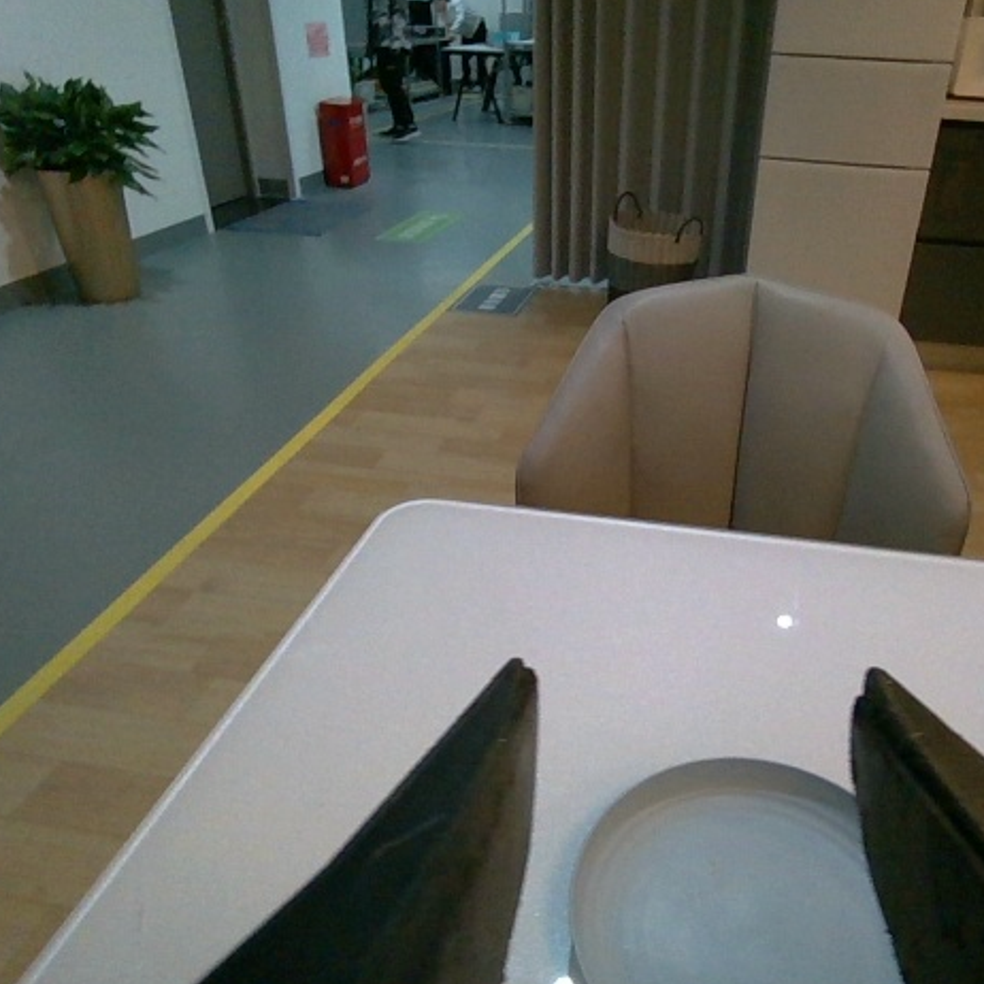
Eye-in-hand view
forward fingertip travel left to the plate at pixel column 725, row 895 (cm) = 22.3
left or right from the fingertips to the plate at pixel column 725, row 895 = right
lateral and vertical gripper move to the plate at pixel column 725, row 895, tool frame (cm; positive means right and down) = (5.2, 34.9)
